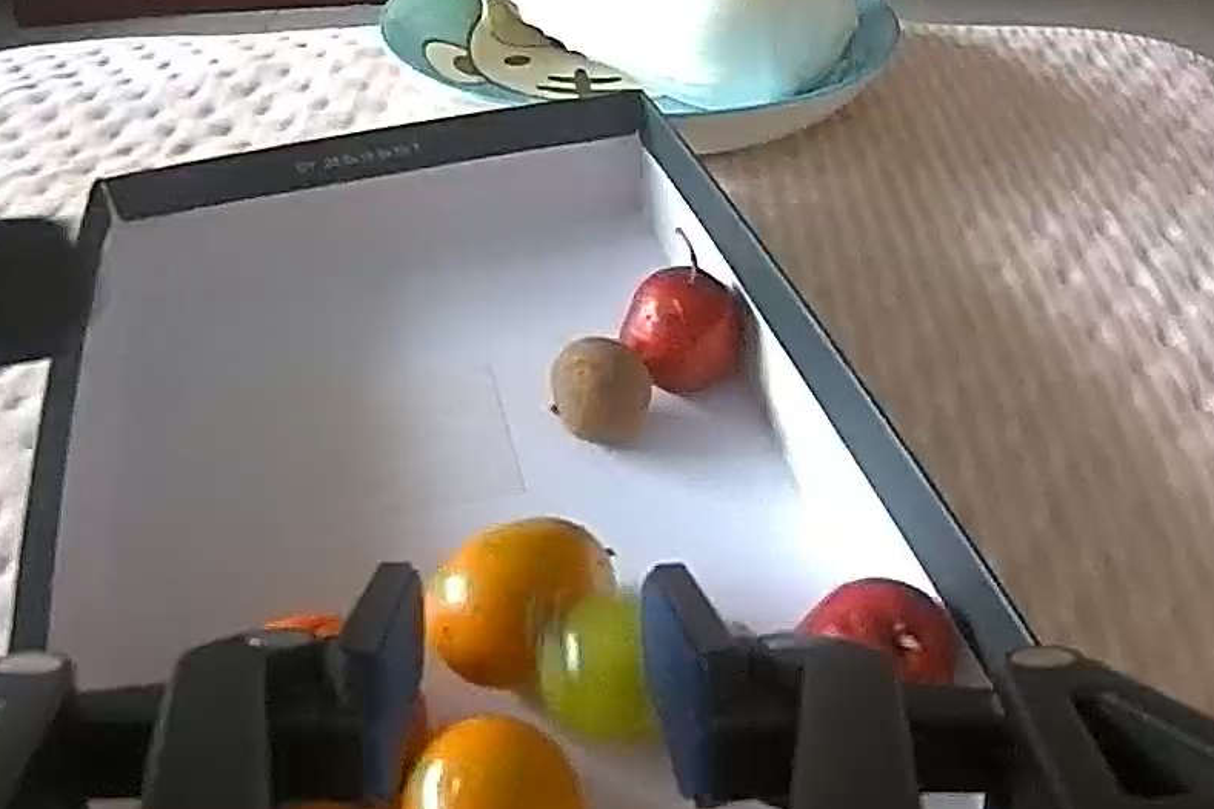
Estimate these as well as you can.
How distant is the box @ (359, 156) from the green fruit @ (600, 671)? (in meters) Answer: approx 0.19 meters
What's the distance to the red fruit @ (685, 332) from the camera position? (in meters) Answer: Estimated at 0.28 meters.
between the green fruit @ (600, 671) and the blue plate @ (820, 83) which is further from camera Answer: Farther: the blue plate
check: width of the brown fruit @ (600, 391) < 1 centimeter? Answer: no
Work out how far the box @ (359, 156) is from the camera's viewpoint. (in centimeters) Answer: The depth is 34 centimeters.
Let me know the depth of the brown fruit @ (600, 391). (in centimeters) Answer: Close to 28 centimeters.
